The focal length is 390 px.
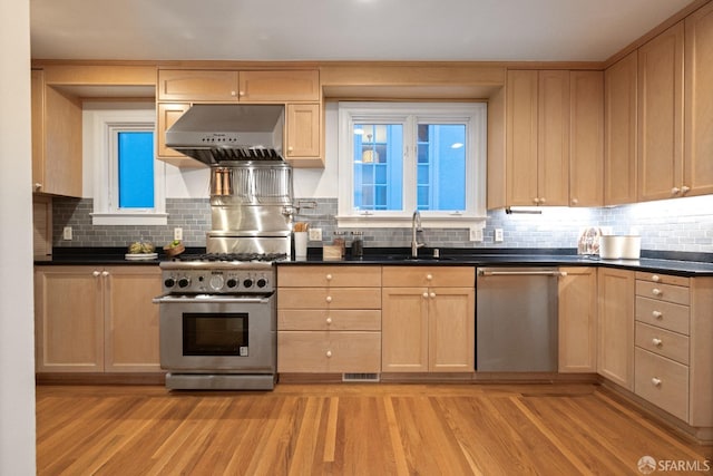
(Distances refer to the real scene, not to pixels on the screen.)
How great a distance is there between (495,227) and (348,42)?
1972 mm

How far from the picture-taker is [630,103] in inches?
112

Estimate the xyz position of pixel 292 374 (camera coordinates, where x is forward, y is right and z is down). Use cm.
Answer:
(290, -48, 102)

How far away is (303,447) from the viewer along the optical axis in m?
2.04

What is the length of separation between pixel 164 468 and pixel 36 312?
1843mm

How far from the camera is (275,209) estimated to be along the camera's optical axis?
3391 millimetres

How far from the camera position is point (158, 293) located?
291 centimetres

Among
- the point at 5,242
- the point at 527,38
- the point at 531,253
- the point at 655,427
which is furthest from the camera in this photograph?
the point at 531,253

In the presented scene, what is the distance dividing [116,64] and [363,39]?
1.97 metres

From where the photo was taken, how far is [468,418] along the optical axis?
7.74 ft

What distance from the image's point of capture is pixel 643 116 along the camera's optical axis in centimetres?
273

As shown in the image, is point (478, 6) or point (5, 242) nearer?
point (5, 242)

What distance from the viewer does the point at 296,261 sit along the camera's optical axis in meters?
2.89

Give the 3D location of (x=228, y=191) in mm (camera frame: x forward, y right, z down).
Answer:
(3389, -1117, -410)

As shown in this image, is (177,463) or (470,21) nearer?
(177,463)

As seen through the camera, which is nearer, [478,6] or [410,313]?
[478,6]

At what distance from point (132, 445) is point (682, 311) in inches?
121

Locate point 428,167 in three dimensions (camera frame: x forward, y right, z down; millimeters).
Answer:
(3520, 654, -639)

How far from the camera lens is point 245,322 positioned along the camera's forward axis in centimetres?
275

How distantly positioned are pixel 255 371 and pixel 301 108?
2.03 meters

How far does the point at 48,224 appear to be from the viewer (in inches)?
134

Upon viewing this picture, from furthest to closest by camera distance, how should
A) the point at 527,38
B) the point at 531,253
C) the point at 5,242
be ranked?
the point at 531,253 > the point at 527,38 > the point at 5,242

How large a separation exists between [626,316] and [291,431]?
224 cm
